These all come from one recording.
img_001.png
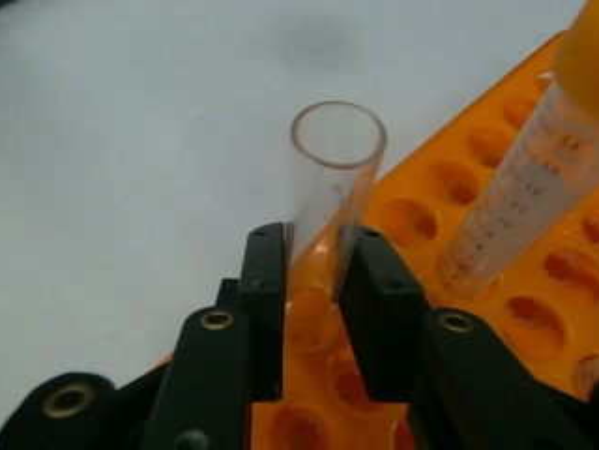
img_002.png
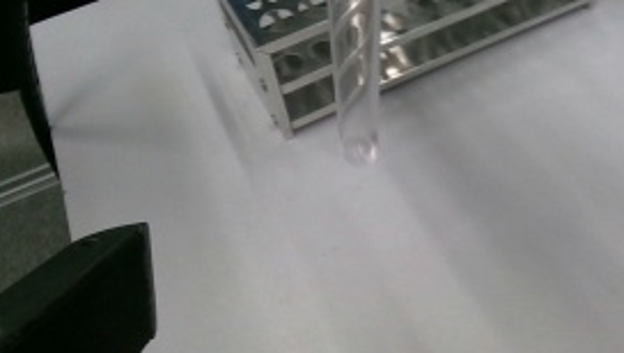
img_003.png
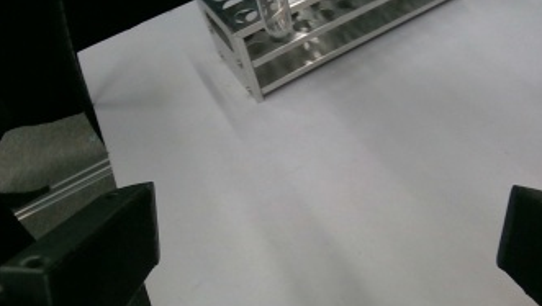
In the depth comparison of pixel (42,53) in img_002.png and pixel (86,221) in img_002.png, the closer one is pixel (86,221) in img_002.png.
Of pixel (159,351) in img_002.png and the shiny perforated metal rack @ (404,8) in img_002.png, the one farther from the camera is the shiny perforated metal rack @ (404,8) in img_002.png.
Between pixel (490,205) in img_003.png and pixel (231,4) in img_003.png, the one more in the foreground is pixel (490,205) in img_003.png.
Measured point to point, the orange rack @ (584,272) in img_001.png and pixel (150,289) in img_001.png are 15 centimetres apart.
